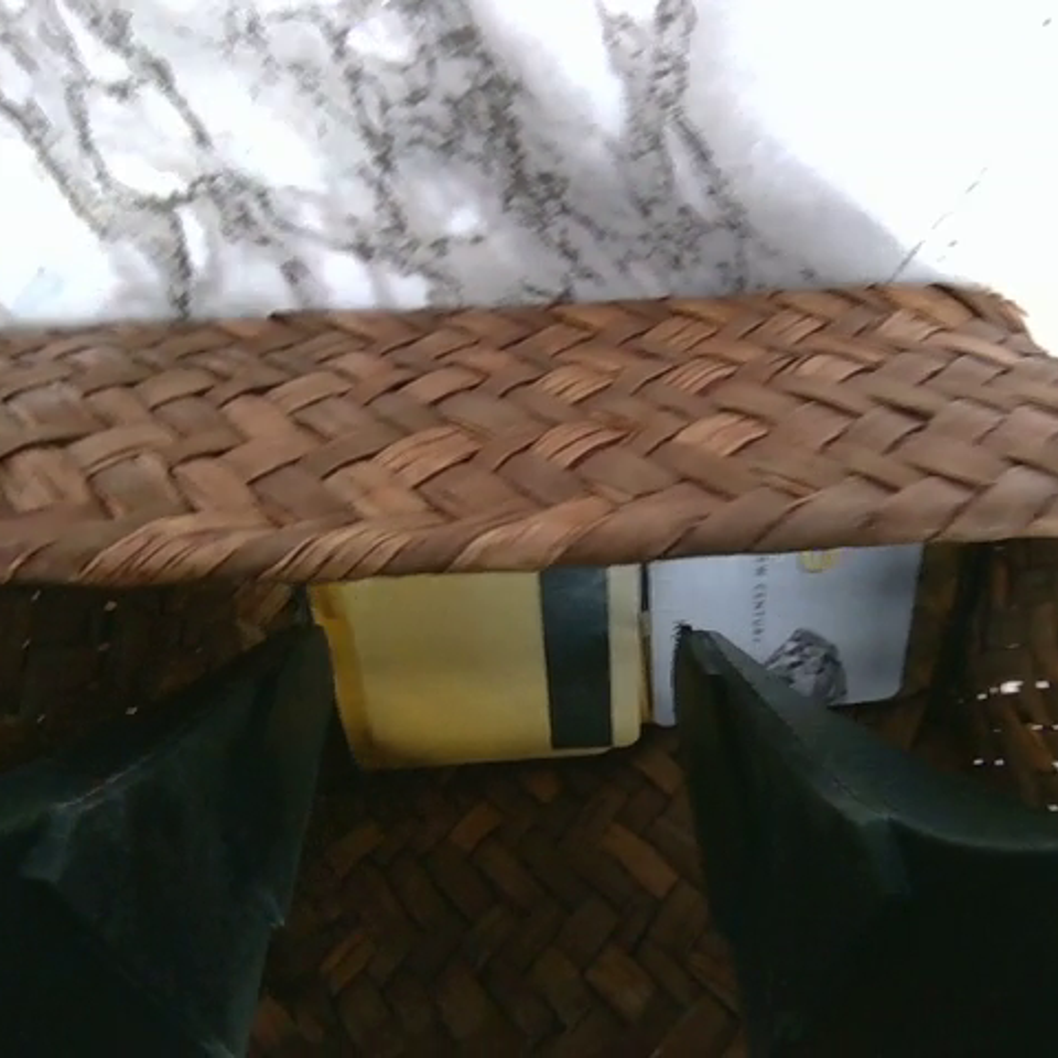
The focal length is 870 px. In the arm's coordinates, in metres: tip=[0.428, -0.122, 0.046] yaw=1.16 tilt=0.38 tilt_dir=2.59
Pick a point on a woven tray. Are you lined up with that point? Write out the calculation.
Woven tray: pixel (289, 450)
Going straight down, the gripper lands at: (498, 609)
Offset right in the image ≈ -0.026 m
Offset up in the image ≈ 0.047 m
Image right, in the arm's axes = (cos(yaw), sin(yaw)) = (cos(1.16), sin(1.16)) = (0.399, 0.917)
Image up, in the arm's axes = (-sin(yaw), cos(yaw)) = (-0.917, 0.399)
Move = offset right × image right + offset up × image up = -0.026 × (0.399, 0.917) + 0.047 × (-0.917, 0.399) = (-0.053, -0.005) m
New position = tip + move = (0.428, -0.122) + (-0.053, -0.005) = (0.375, -0.127) m
Distance to move = √((-0.053)² + (-0.005)²) = 0.053 m
Lined up (within 0.02 m)? 0.053 ≥ 0.02, so no
